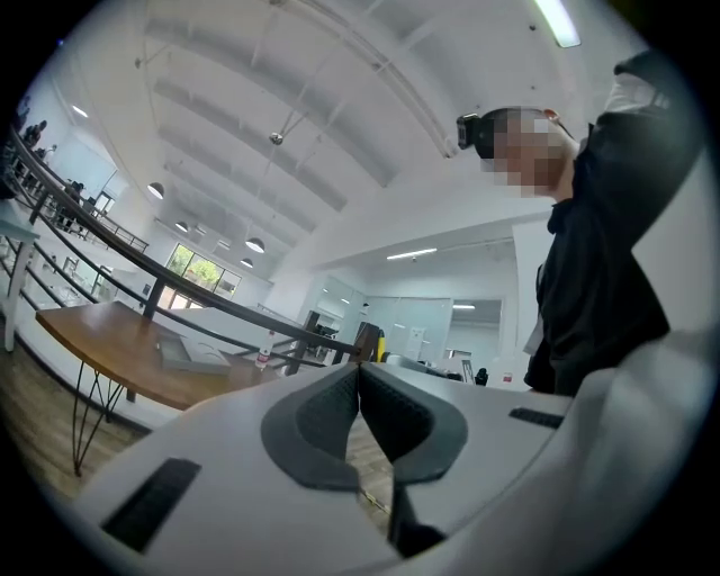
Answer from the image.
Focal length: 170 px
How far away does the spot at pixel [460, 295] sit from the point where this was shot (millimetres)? 3040 millimetres.
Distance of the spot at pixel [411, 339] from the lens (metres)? 3.451 metres.
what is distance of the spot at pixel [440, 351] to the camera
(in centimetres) 287.2 centimetres.
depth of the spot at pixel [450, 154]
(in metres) 1.717 metres.
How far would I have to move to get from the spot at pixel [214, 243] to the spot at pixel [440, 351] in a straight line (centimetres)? 844.1 centimetres.
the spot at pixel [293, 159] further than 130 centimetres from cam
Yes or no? Yes.
